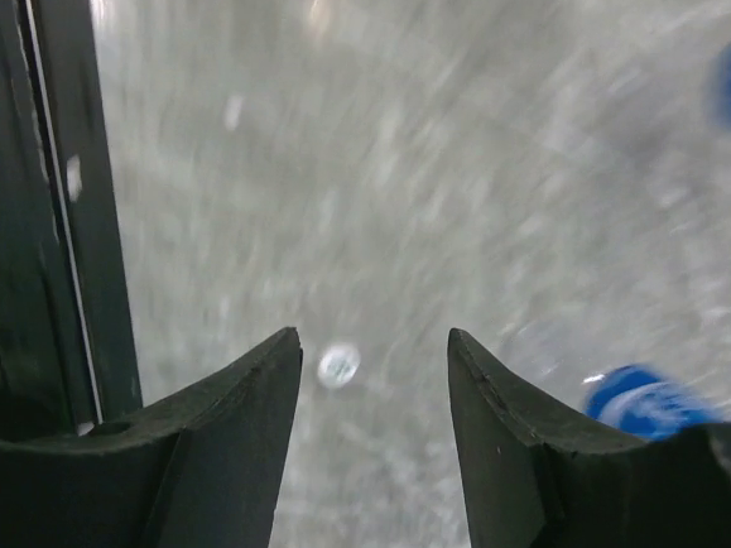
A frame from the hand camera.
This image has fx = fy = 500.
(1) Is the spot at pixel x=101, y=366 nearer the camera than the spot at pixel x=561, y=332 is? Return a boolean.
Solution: true
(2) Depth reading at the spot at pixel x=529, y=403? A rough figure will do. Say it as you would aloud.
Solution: nine centimetres
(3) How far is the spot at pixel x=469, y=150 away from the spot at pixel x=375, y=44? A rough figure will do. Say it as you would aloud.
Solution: nine centimetres
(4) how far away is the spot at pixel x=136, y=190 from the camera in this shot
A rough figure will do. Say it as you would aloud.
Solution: thirty centimetres
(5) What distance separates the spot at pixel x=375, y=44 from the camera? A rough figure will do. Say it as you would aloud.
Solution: thirty-one centimetres
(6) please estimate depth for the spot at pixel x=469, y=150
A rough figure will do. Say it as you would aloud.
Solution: thirty-four centimetres
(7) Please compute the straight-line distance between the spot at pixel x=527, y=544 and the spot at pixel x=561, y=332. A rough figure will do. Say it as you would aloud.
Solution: thirty-seven centimetres
